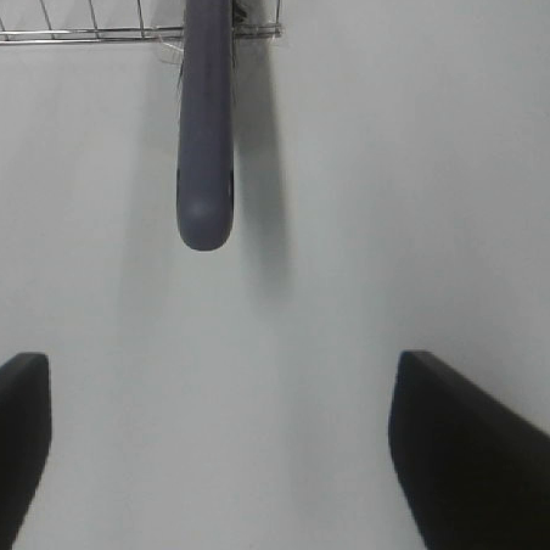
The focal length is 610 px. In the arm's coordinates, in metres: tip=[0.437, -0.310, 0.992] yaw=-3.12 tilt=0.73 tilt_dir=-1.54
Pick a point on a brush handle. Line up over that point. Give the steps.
Brush handle: pixel (205, 112)
Going straight down, the gripper lands at: (214, 447)
Gap right in the picture ≈ -0.005 m
Gap up in the picture ≈ 0.151 m
Picture right, in the arm's axes = (cos(yaw), sin(yaw)) = (cos(-3.12), sin(-3.12)) = (-1.000, -0.022)
Picture up, in the arm's axes = (-sin(yaw), cos(yaw)) = (0.022, -1.000)
Move = gap right · picture right + gap up · picture up = -0.005 · (-1.000, -0.022) + 0.151 · (0.022, -1.000) = (0.008, -0.151) m
Target = tip + move = (0.437, -0.310) + (0.008, -0.151) = (0.445, -0.461) m
Length of the move = √(0.008² + (-0.151)²) = 0.151 m
Lined up already (within 0.02 m)? 0.151 ≥ 0.02, so no
